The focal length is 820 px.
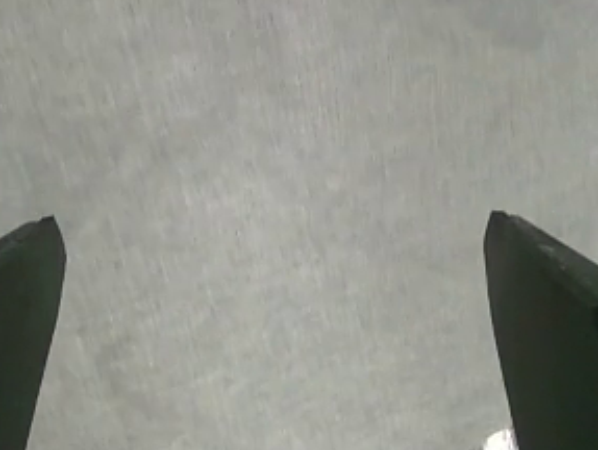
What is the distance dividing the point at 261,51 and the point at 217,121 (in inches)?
1.38

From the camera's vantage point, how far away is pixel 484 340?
432 millimetres

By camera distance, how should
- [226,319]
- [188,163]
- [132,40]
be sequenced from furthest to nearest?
1. [226,319]
2. [188,163]
3. [132,40]

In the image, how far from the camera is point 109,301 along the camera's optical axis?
13.11 inches

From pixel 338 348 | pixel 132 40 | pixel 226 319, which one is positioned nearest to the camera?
pixel 132 40

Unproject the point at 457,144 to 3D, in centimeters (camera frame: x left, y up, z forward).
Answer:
(-7.6, 3.9, 39.6)

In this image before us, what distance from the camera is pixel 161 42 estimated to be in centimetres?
31.7

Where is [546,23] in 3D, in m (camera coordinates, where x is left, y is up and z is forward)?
(-0.125, 0.102, 0.406)

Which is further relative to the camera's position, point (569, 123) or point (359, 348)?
point (569, 123)

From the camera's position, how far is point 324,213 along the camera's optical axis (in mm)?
369

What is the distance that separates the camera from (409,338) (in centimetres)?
40.8

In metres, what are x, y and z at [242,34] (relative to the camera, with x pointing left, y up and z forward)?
(0.023, 0.079, 0.332)

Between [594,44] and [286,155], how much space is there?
186mm

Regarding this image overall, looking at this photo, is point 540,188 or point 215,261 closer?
point 215,261

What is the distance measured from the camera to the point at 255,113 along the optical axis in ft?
1.12

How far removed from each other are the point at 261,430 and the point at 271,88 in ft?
0.51

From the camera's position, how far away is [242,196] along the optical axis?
1.146ft

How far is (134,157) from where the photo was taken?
32.3 cm

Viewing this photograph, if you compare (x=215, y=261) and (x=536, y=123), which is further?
(x=536, y=123)

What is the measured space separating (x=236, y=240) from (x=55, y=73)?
0.342ft

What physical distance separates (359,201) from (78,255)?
0.423 ft

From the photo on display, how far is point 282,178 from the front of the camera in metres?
0.36

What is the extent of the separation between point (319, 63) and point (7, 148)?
5.31 inches
